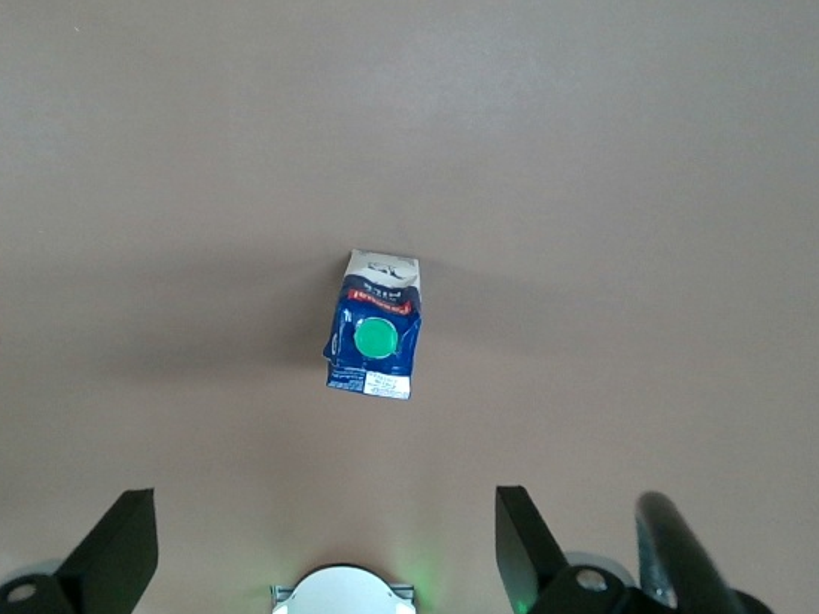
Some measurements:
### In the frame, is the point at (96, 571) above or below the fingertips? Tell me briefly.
In the frame, the point at (96, 571) is below the fingertips.

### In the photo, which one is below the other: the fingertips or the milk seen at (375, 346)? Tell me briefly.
The fingertips appear below the milk seen at (375, 346) in the photo.

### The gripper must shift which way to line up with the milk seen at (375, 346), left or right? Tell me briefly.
From what I can see, right.

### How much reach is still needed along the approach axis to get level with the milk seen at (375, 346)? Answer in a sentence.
The milk seen at (375, 346) is 30 centimetres ahead.

